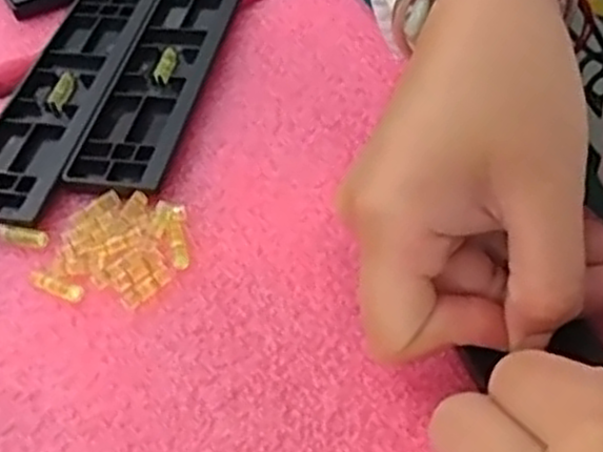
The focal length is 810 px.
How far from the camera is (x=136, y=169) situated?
32.9 cm

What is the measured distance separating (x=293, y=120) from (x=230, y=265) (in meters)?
0.082

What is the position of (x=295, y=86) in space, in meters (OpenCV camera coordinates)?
(-0.003, -0.064, 0.368)

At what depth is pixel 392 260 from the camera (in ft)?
0.792

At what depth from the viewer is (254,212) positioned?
320 mm

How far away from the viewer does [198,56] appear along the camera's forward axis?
374 mm

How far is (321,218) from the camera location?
1.032 feet

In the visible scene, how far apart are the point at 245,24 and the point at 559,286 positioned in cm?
22.4

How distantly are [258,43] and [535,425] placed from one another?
25.3 cm

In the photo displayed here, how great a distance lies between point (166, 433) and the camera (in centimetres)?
25.9

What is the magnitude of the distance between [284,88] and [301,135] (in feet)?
0.107

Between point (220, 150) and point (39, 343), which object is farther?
point (220, 150)

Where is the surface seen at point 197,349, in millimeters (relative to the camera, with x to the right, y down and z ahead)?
(-36, 42, 279)

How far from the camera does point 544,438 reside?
0.607 ft

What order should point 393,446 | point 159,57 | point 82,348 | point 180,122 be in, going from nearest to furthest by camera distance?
point 393,446
point 82,348
point 180,122
point 159,57

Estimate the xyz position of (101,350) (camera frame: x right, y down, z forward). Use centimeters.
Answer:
(-6.9, 4.3, 28.1)

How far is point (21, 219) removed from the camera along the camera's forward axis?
313mm

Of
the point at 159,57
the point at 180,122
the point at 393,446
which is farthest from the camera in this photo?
the point at 159,57

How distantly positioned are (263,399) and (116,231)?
0.093m

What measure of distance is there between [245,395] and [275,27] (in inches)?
7.98

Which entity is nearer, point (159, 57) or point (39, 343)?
point (39, 343)

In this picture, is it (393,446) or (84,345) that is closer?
(393,446)

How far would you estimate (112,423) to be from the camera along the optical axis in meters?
0.263
